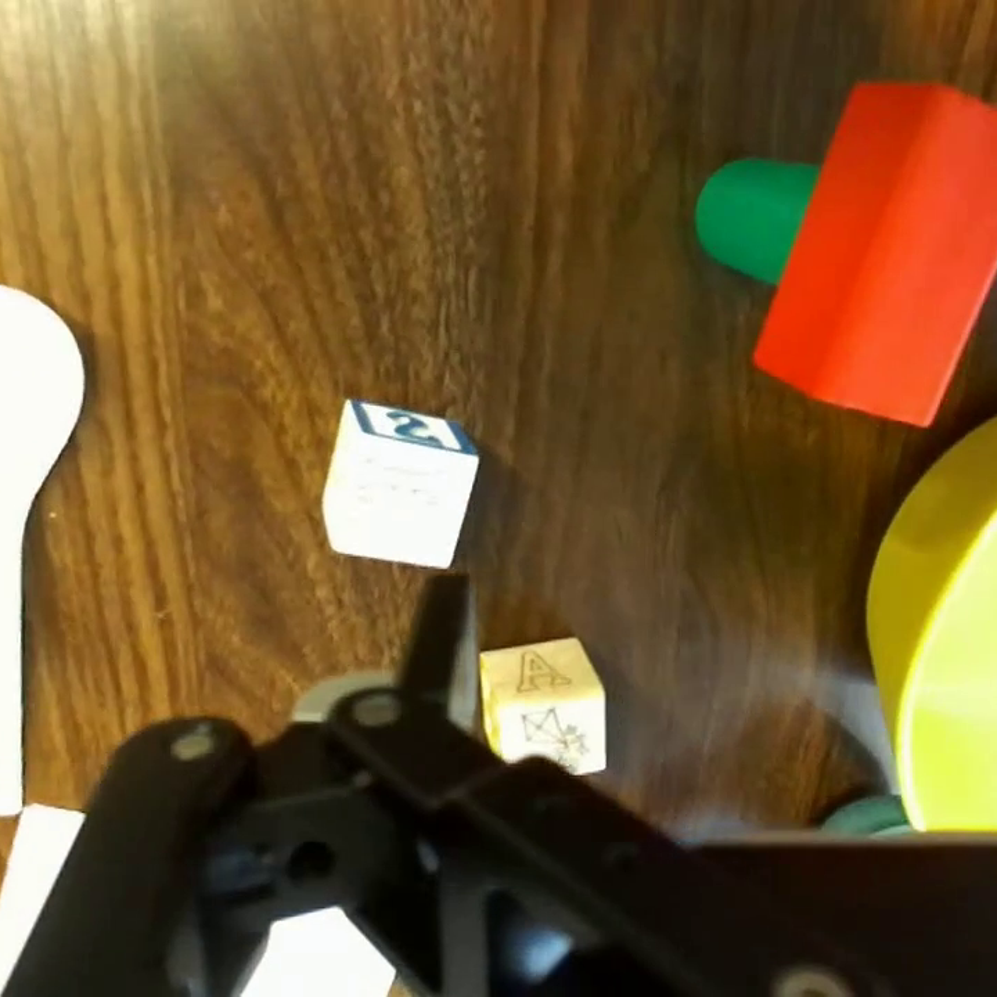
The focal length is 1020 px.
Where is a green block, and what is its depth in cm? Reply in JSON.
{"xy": [753, 219], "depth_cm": 24.2}
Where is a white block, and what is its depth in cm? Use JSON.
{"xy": [398, 486], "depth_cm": 24.4}
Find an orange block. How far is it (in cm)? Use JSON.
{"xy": [906, 256], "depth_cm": 19.1}
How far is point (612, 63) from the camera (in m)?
0.250
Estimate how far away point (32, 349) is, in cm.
22.9
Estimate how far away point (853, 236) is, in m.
0.196
